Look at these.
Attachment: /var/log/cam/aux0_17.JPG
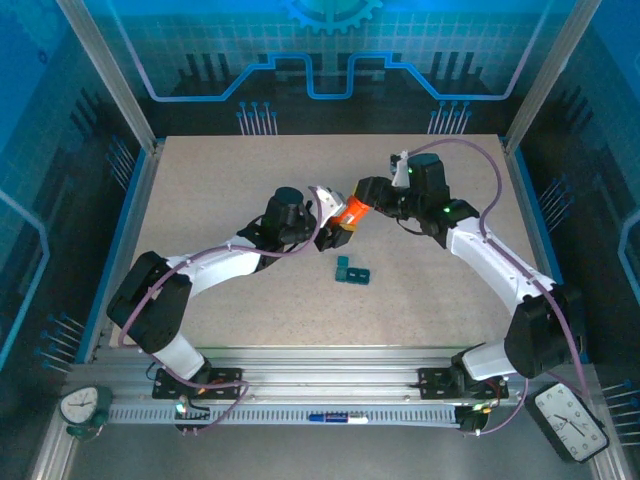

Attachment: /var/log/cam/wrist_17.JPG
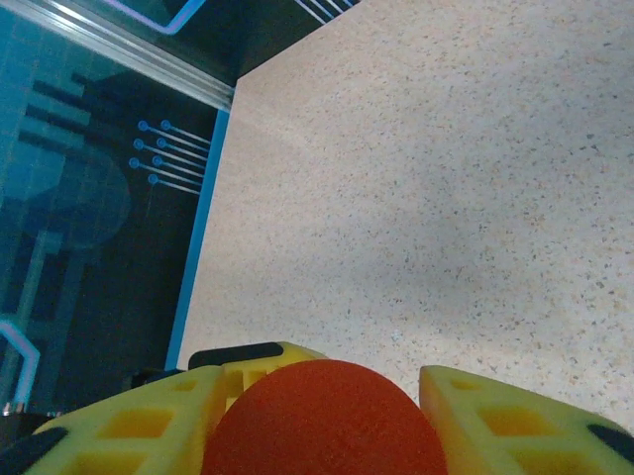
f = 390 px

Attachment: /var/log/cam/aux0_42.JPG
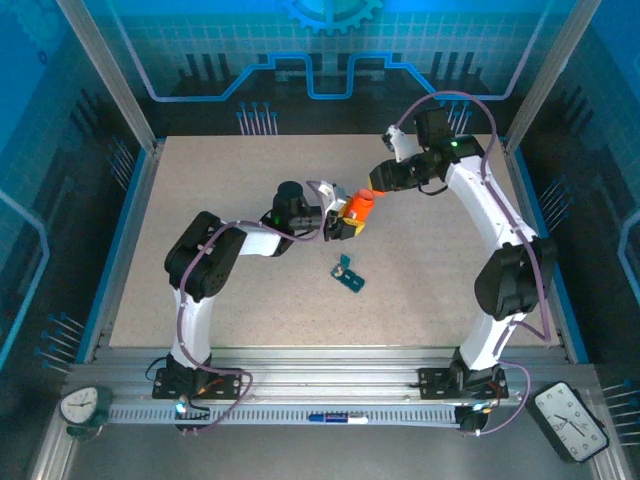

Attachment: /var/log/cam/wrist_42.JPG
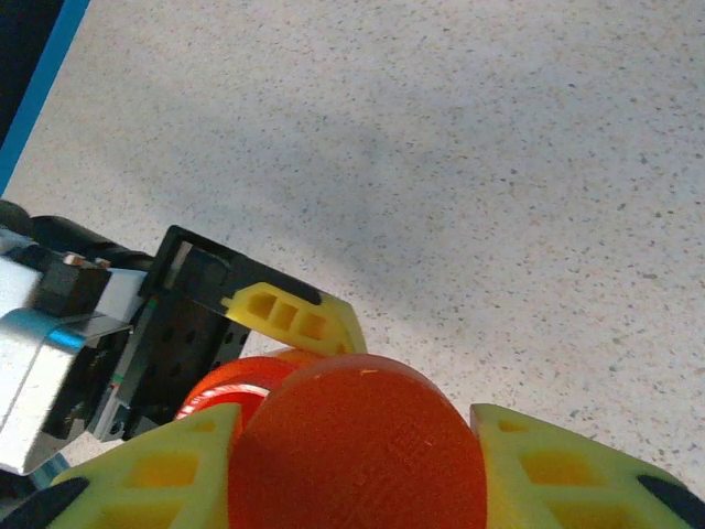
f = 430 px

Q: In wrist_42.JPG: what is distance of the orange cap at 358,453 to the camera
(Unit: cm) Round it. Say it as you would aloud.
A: seven centimetres
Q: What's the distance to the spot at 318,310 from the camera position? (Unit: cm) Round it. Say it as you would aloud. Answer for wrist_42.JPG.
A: seventeen centimetres
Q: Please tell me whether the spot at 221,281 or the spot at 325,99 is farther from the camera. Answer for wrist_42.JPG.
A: the spot at 325,99
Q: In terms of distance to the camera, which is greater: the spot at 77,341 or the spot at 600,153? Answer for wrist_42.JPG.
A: the spot at 600,153
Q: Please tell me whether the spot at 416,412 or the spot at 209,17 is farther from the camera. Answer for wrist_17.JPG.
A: the spot at 209,17
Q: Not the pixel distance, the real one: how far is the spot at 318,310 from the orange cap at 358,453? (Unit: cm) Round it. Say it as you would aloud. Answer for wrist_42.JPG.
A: ten centimetres
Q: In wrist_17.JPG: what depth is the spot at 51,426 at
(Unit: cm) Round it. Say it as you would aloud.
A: six centimetres
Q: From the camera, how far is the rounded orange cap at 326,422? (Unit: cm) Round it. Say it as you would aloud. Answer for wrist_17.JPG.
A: seven centimetres
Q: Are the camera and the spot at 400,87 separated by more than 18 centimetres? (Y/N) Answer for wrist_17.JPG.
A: Y
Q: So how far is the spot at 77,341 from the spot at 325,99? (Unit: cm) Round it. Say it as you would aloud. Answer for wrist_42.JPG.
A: thirty-two centimetres
